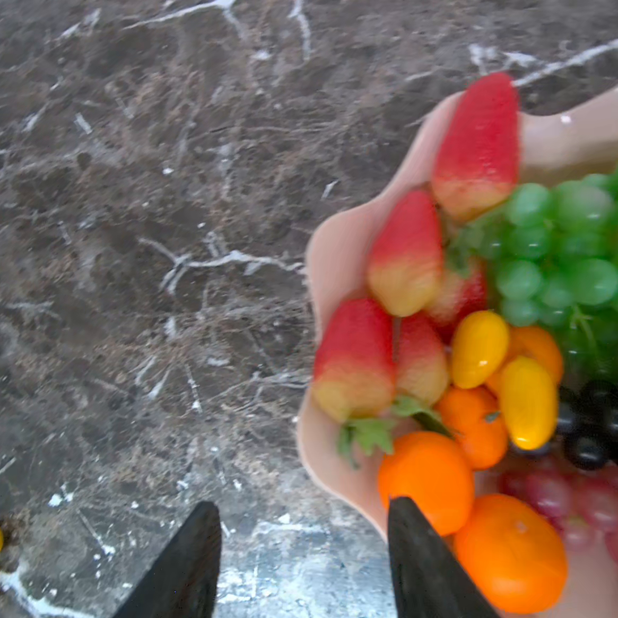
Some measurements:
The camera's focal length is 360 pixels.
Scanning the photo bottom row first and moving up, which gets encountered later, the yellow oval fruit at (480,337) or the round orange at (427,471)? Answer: the yellow oval fruit
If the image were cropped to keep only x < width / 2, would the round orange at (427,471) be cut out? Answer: yes
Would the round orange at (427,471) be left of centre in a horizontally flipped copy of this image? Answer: yes
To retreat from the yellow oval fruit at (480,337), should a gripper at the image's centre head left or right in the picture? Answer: left
